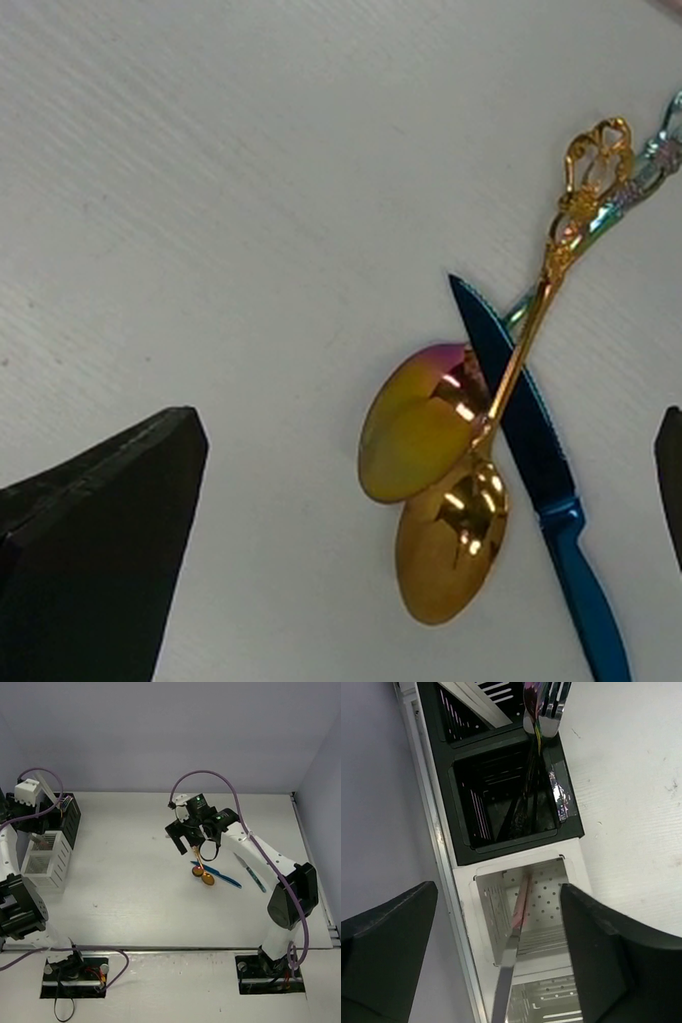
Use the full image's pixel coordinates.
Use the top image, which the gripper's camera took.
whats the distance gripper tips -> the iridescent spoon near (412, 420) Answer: 15.0 centimeters.
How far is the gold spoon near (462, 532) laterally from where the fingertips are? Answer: 1.4 centimeters right.
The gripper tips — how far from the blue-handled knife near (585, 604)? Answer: 22.6 centimeters.
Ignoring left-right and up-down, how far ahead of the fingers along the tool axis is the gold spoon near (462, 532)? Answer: 5.8 centimeters.
